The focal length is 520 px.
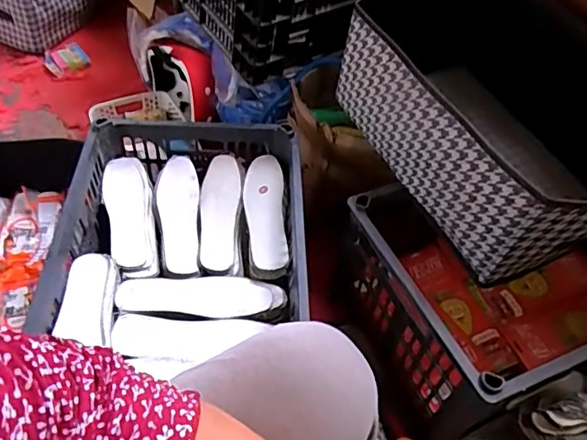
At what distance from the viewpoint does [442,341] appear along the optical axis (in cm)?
68.3

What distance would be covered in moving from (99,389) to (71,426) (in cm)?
3.4

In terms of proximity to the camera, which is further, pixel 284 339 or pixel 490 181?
pixel 490 181

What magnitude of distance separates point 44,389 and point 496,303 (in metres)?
0.809

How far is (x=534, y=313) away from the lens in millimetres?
907

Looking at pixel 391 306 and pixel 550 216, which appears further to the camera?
pixel 391 306

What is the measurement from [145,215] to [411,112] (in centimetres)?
44.5

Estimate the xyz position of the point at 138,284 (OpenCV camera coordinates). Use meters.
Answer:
(-0.228, 0.095, 0.753)

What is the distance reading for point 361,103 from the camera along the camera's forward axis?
0.825 m

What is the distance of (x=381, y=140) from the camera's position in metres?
0.805

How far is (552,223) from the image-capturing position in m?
0.609

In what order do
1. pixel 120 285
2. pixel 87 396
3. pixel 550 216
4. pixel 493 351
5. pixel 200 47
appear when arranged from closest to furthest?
pixel 87 396
pixel 550 216
pixel 120 285
pixel 493 351
pixel 200 47

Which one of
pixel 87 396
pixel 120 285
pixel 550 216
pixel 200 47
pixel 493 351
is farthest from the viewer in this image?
pixel 200 47

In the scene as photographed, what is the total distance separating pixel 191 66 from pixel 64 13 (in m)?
0.628

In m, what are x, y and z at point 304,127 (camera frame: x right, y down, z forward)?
(0.020, -0.172, 0.964)

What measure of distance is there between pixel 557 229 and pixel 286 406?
0.407 metres

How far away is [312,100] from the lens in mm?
1021

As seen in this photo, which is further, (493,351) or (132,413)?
(493,351)

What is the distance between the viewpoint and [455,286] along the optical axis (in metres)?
0.927

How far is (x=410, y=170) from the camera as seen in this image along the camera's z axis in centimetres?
76.3

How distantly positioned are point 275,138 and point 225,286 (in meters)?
0.280

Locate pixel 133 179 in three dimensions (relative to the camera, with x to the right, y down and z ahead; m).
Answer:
(-0.275, -0.070, 0.880)

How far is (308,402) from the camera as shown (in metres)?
0.391
